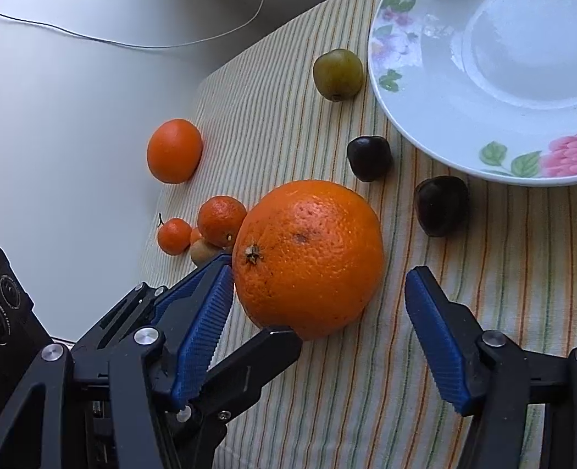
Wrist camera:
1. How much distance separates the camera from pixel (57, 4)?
12.5in
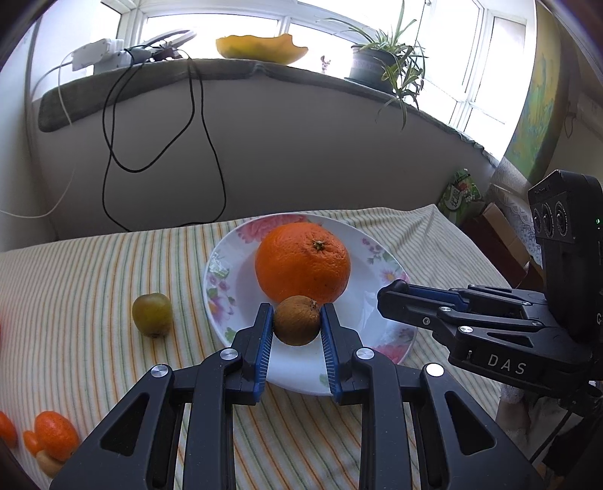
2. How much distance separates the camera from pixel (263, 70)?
11.6in
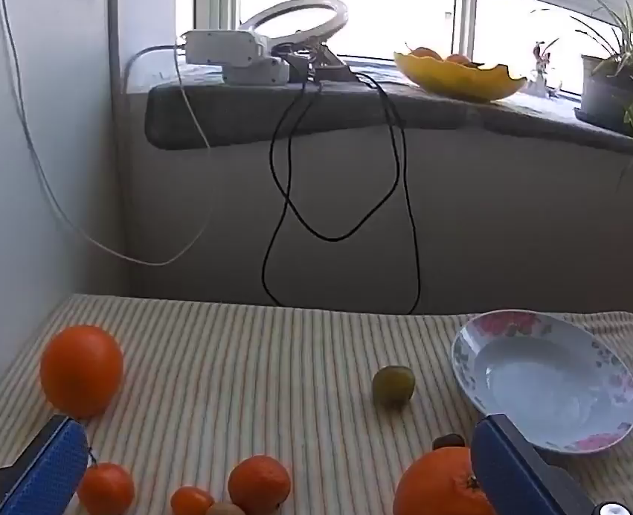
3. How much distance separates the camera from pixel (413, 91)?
23.3in
